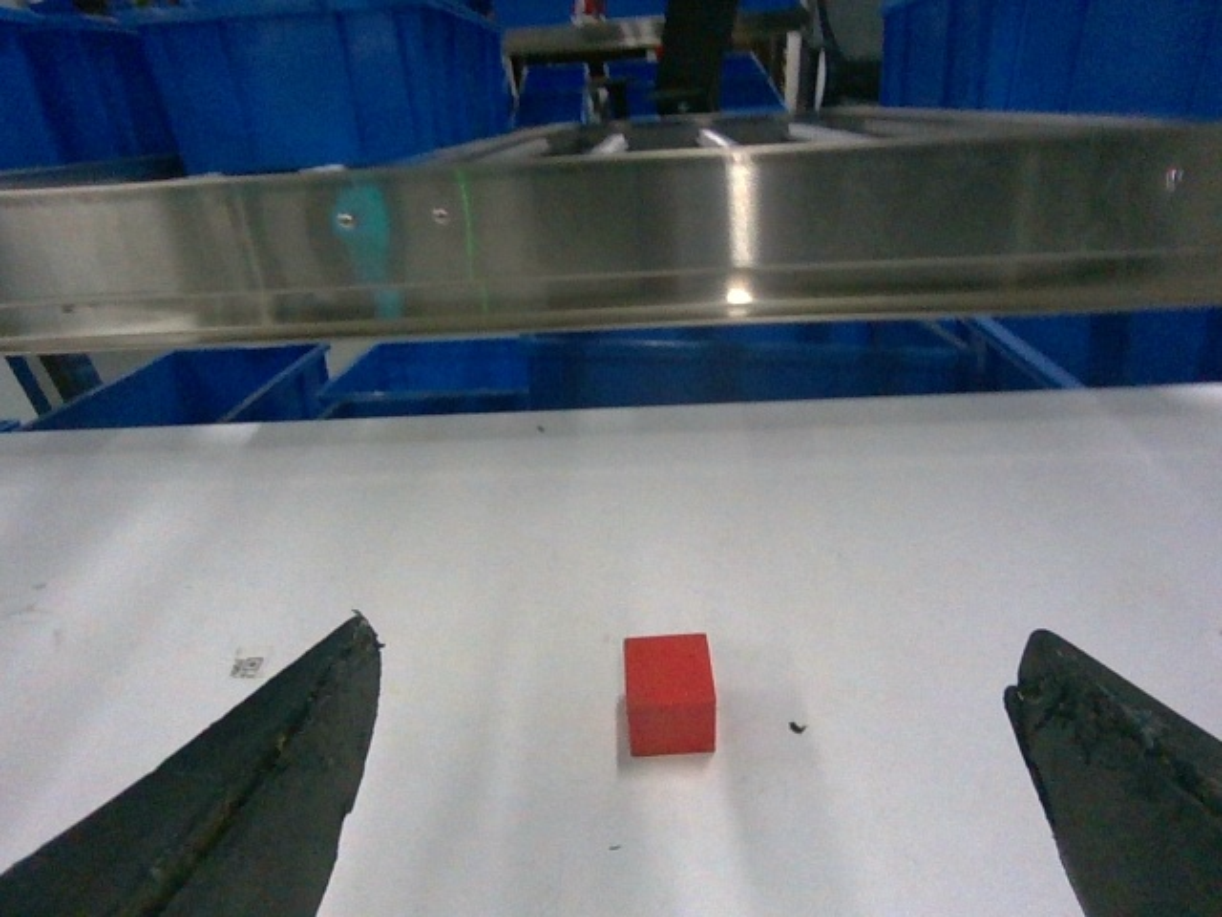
How wide is the magnetic block, so I know how far to open the claw (centimeters)? Round it. Leave out the unit.
=> 4
Compare the depth of the magnetic block and the white tabletop; which is closer to the camera?
=> magnetic block
